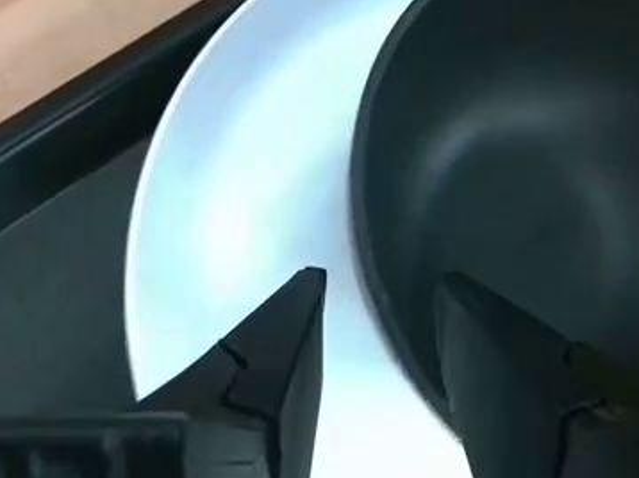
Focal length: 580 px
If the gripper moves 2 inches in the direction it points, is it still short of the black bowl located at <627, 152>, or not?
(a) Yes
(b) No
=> a
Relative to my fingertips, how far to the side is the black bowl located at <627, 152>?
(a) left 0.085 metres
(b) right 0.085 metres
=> b
